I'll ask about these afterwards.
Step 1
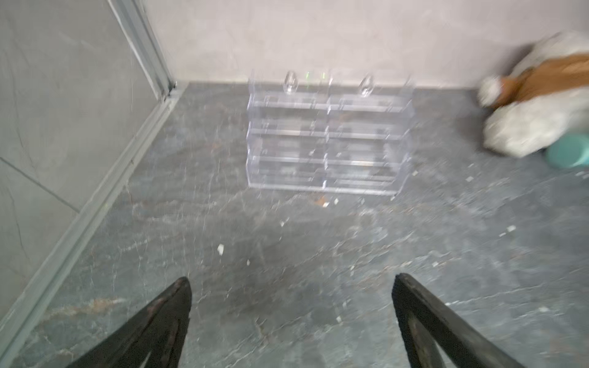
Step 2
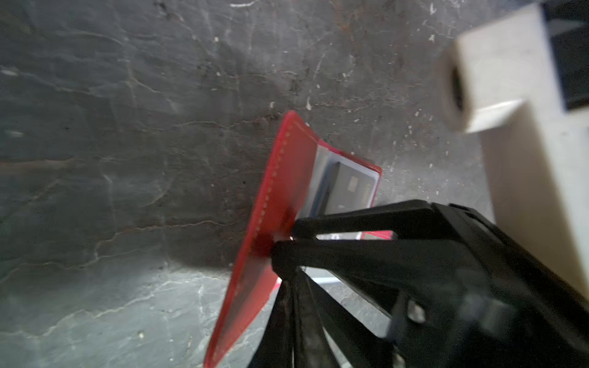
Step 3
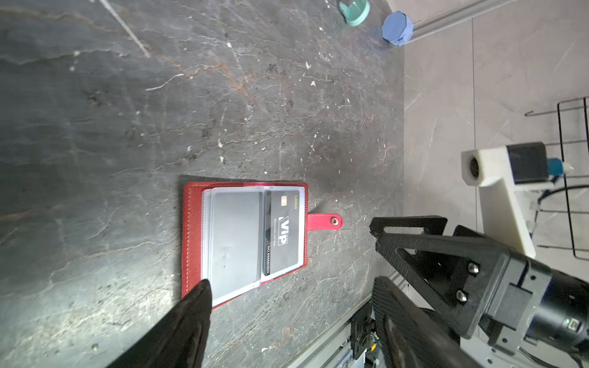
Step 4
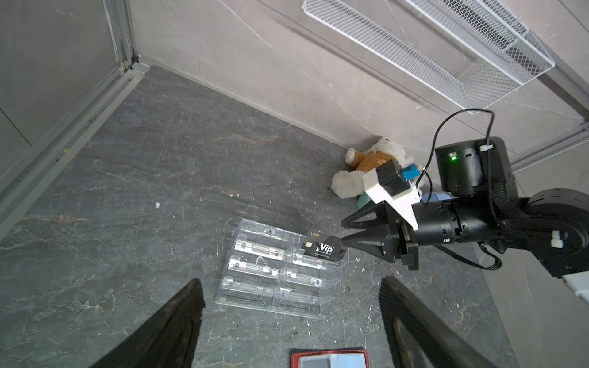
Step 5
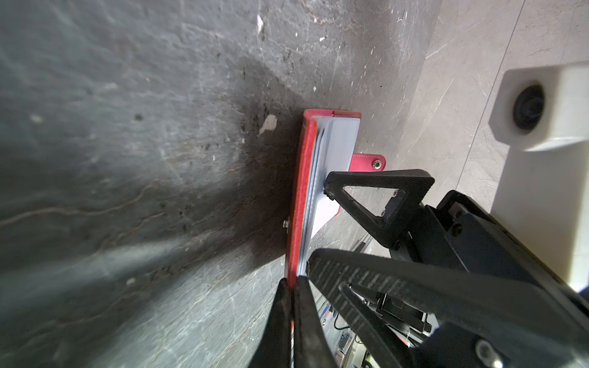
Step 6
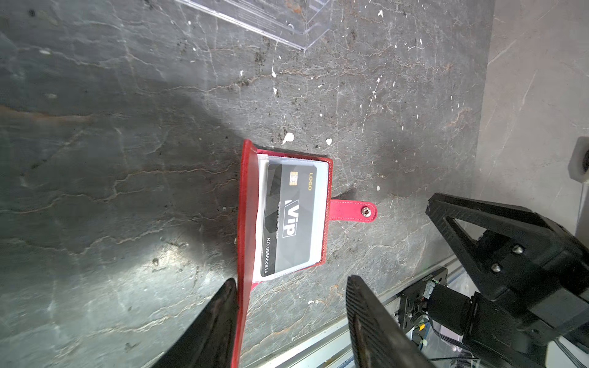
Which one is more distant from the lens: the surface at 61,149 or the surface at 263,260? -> The surface at 263,260.
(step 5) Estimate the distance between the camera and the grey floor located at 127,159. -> 5.8 cm.
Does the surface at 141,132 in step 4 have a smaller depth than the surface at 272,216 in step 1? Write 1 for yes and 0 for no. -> 0
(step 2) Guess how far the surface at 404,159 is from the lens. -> 23.1 cm.
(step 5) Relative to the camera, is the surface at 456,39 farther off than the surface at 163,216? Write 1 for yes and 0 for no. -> 1
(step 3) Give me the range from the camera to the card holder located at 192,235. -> 16.8 cm.
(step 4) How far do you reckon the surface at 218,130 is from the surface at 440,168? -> 45.2 cm.
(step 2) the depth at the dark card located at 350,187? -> 16.5 cm.
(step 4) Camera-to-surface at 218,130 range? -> 50.1 cm.
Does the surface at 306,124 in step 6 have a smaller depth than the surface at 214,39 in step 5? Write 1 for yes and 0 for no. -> 0
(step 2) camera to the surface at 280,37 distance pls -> 12.0 cm.
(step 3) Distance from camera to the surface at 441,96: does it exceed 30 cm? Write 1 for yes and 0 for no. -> 1
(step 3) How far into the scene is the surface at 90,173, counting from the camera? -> 13.0 cm.
